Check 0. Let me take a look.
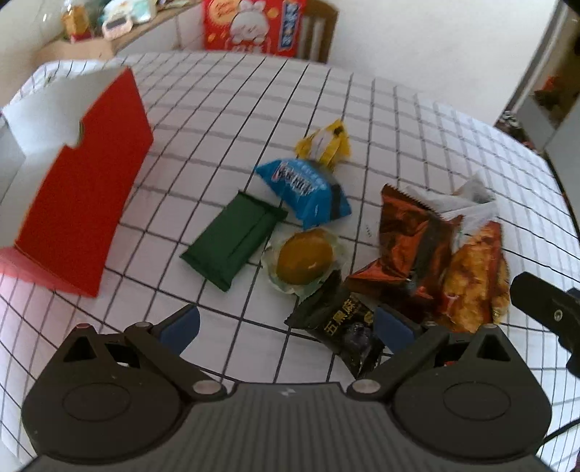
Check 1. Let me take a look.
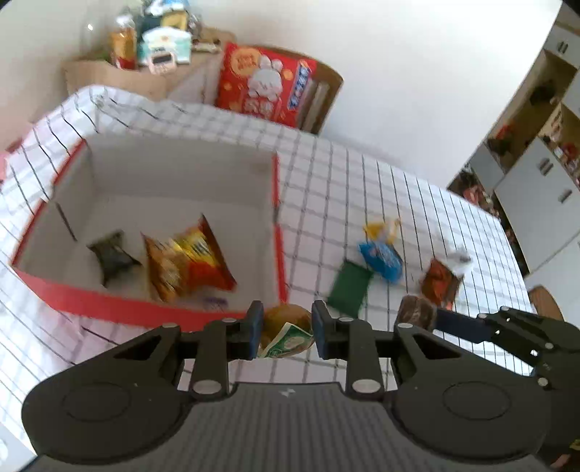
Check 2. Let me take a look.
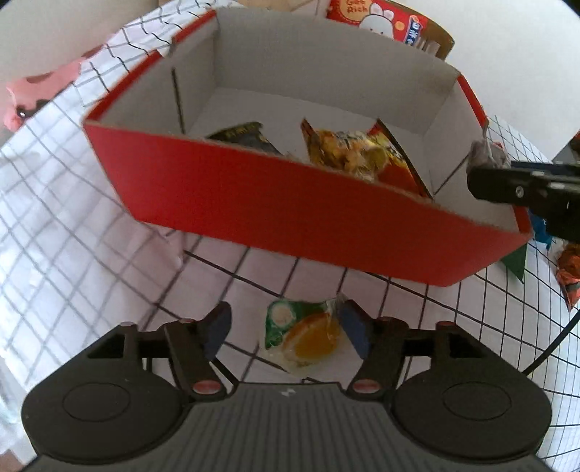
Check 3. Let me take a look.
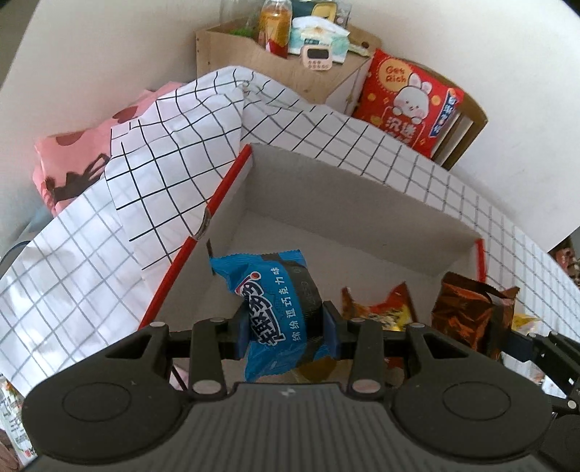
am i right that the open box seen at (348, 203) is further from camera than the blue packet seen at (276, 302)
yes
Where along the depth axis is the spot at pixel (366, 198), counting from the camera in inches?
10.6
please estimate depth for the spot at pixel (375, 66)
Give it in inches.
29.0
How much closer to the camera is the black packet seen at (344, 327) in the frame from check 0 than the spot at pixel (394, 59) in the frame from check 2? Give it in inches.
1.8
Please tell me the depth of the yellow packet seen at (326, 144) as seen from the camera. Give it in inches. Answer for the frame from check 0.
9.5
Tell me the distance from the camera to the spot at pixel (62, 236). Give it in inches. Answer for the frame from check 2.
7.0
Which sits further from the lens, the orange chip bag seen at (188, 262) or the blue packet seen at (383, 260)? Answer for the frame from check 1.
blue packet
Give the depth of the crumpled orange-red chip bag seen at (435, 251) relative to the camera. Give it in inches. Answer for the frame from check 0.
6.9
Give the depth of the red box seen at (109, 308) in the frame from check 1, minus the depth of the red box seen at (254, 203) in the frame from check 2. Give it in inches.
2.7
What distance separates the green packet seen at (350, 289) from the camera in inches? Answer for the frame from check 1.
14.2
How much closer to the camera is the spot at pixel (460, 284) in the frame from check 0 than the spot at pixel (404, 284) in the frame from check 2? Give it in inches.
1.7
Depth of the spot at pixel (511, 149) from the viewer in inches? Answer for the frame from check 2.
13.7
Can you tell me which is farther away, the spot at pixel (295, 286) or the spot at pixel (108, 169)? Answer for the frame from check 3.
spot at pixel (108, 169)
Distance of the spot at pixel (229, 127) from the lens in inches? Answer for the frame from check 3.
15.0
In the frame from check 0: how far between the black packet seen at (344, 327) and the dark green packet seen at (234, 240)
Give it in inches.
4.3
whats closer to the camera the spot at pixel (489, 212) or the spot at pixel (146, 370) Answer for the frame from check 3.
spot at pixel (146, 370)
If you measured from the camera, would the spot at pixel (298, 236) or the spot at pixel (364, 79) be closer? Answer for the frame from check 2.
spot at pixel (298, 236)
